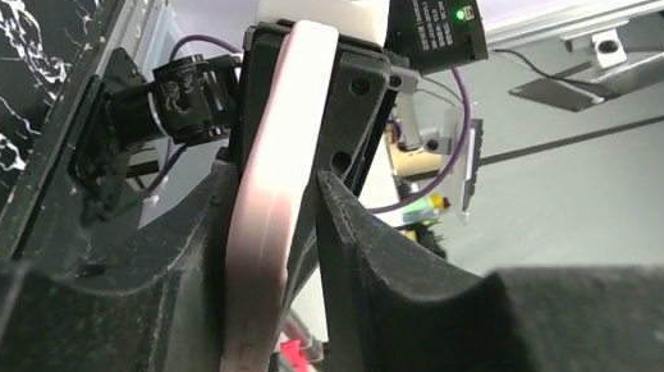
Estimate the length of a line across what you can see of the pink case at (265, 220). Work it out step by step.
Real size ~ 1.4 cm
Opposite edges: (233, 214), (294, 227)
Size in the image = sqrt((294 - 233)**2 + (227 - 214)**2) = 62 px
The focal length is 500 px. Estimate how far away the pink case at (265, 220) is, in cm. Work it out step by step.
Distance from the camera = focal length * real size / size in the image = 500 * 1.4 / 62 = 11.3 cm
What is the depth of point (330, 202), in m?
0.112
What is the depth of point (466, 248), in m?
2.646
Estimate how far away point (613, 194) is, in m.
2.578
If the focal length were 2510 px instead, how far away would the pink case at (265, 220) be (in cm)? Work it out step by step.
Distance from the camera = focal length * real size / size in the image = 2510 * 1.4 / 62 = 56.7 cm
